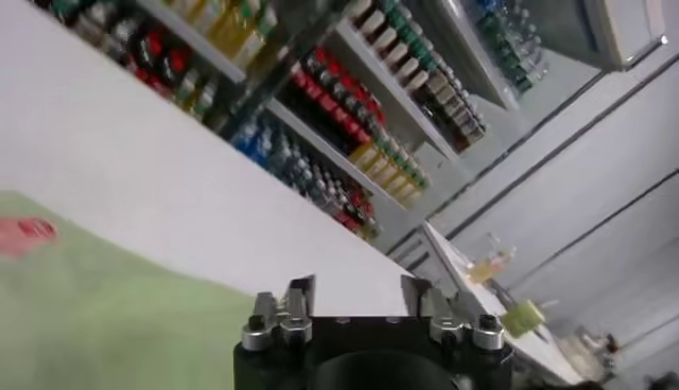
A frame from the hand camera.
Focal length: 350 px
how far is the spot at (408, 35) from the spot at (410, 32) in real life
Measure in millimetres. Format: JSON Answer: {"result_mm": 11}
Determine whether the spot at (493, 263) is positioned at a distance of less than 980mm from the camera. Format: JSON Answer: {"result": false}
How far does the camera sit from the spot at (410, 32), in millimetres? Format: JSON Answer: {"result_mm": 1175}
Say the depth of the spot at (408, 35). Measure in millimetres. Format: JSON Answer: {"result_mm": 1176}
